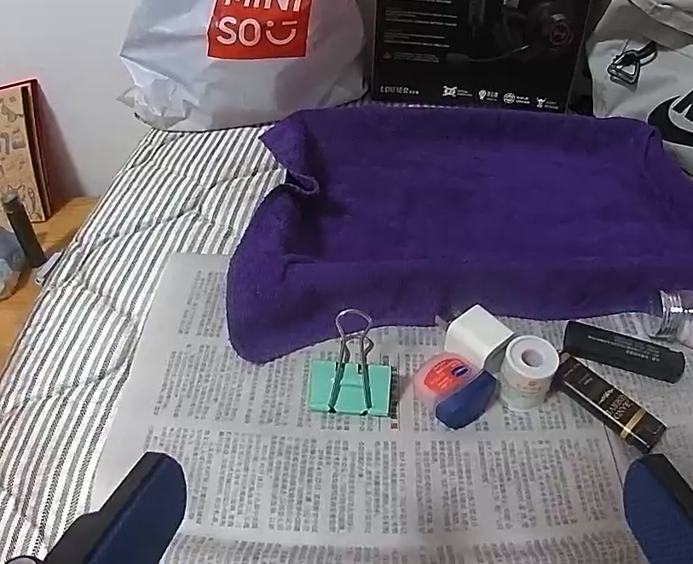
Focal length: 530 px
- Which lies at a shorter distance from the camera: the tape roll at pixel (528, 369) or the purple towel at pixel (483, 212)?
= tape roll
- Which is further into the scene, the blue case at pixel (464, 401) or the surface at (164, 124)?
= surface at (164, 124)
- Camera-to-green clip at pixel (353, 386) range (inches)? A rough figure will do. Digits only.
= 11
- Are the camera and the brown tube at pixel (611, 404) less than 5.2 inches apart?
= nope
